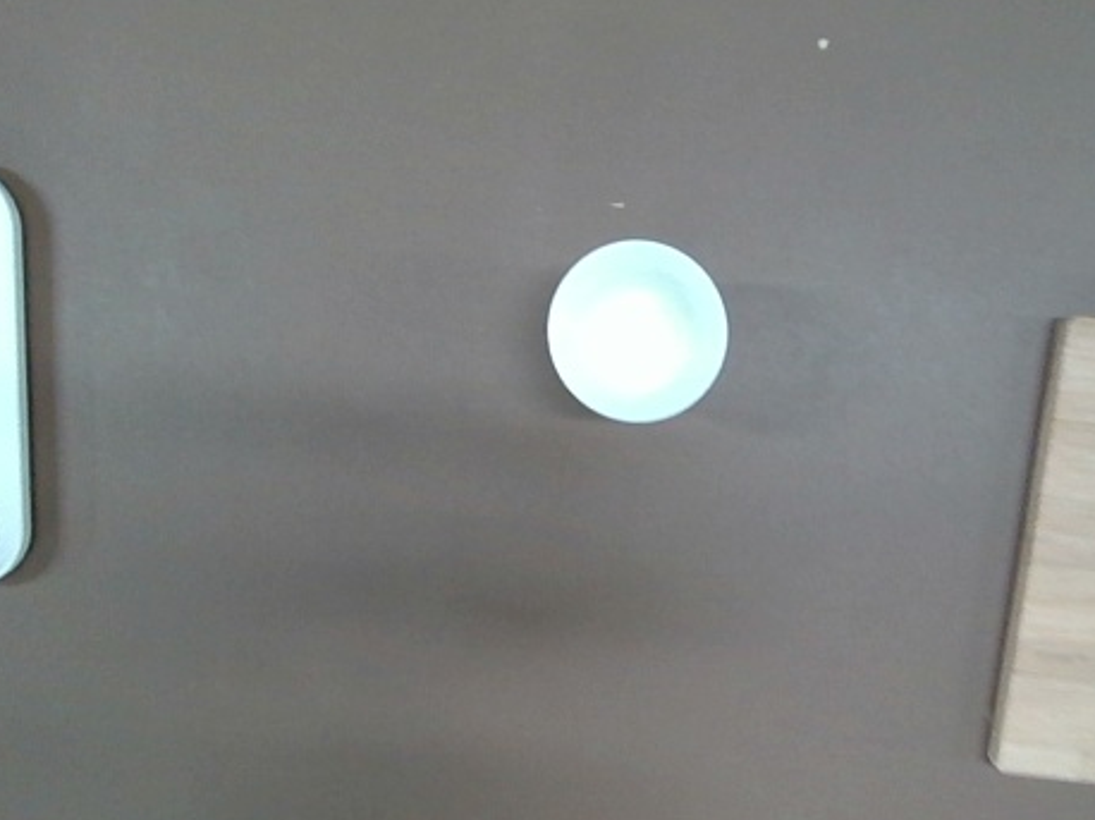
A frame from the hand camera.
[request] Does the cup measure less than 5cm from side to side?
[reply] nope
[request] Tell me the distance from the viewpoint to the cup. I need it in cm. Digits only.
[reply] 46
